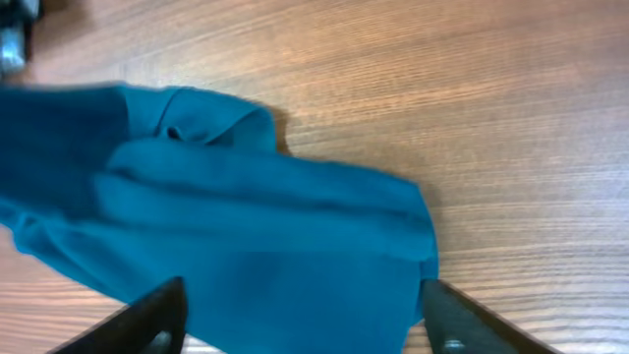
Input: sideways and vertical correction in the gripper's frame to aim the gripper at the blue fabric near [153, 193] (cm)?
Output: Move 14.1 centimetres left and 5.9 centimetres down.
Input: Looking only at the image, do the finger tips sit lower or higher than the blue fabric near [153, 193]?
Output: In the image, the finger tips appear lower than the blue fabric near [153, 193].
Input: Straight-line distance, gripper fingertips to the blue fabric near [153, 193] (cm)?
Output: About 23.3 centimetres straight-line.
